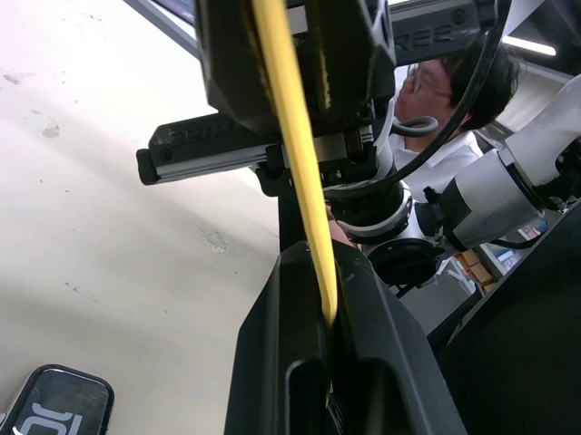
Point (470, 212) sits 27.9 cm from the camera.
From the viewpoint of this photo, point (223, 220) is 29.6 cm away.
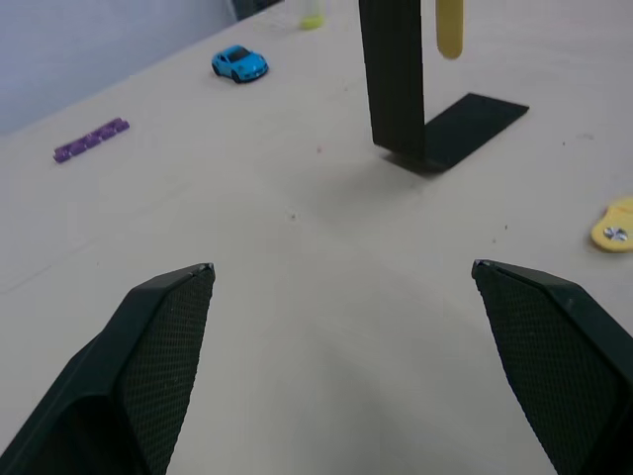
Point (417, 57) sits 24.6 cm from the camera.
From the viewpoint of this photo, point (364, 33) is 26.6 cm away.
